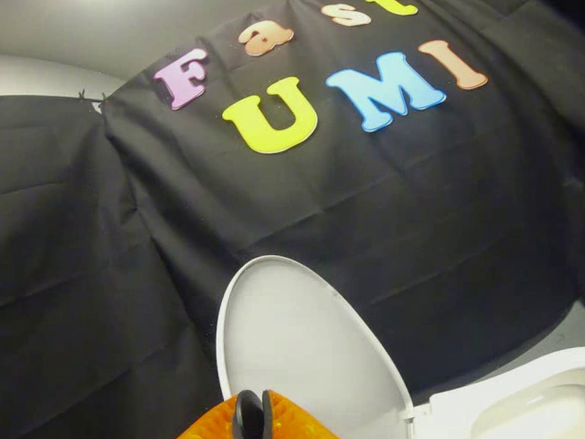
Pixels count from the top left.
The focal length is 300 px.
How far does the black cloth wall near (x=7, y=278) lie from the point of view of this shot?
51 cm.
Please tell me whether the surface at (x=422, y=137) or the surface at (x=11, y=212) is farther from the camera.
The surface at (x=422, y=137).
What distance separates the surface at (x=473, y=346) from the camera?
93 cm.
